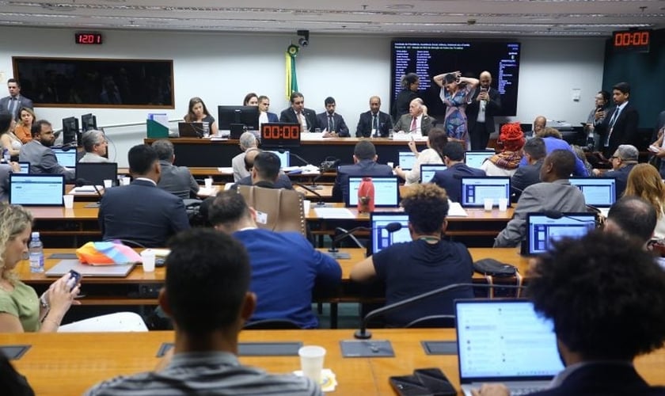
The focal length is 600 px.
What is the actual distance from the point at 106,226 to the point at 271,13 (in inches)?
222

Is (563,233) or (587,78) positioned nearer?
(563,233)

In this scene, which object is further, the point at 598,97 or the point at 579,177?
the point at 598,97

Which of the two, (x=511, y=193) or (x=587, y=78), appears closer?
(x=511, y=193)

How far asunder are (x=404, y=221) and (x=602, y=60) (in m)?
10.1

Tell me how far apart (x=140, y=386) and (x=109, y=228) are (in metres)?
3.02

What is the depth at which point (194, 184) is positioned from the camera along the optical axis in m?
5.80

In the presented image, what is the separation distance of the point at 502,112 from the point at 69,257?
9.64 metres

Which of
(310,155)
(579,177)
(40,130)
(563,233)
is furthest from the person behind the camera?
(310,155)

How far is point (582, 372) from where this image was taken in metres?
1.26

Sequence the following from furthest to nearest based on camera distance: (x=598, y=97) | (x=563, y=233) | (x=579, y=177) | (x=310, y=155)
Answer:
(x=598, y=97) → (x=310, y=155) → (x=579, y=177) → (x=563, y=233)

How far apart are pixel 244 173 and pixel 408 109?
4861 millimetres

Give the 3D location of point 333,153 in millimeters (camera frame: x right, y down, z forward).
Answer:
(17, -625, 8383)

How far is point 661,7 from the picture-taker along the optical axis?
322 inches

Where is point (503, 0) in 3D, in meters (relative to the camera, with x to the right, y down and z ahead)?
(2.13, -2.47, 7.49)

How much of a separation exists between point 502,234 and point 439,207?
4.99ft

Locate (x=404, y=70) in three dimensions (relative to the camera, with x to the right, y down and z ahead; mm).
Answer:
(1369, -2401, 11336)

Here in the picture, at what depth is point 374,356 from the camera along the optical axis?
218cm

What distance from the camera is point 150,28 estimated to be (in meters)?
11.0

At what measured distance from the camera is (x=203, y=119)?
9.14m

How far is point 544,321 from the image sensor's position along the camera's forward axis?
1.39 meters

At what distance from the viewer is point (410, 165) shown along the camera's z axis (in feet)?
24.3

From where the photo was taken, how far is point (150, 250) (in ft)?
11.2
